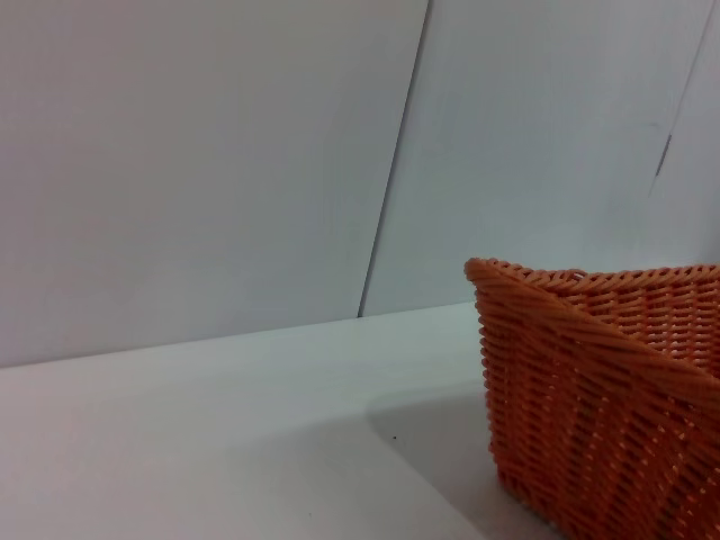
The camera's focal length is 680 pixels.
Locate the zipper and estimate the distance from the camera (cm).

This photo doesn't show any zipper.

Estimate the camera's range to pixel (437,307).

54.7 centimetres

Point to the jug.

The camera can't see the jug from here.

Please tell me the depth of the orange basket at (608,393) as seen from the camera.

24.9 centimetres

